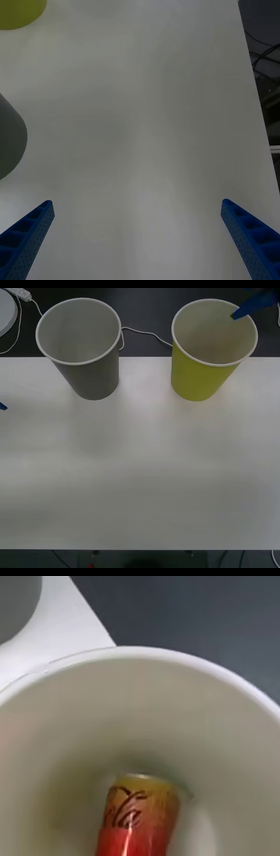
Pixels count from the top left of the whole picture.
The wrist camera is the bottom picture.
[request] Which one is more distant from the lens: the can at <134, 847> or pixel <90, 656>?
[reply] the can at <134, 847>
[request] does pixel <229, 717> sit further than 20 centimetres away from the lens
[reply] yes
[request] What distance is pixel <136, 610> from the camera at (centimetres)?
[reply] 131.1 centimetres
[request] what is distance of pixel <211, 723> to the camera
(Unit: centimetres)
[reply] 29.8 centimetres
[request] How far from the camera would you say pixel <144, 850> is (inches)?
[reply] 14.6 inches
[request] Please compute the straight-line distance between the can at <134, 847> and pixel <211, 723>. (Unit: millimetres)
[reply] 130 millimetres
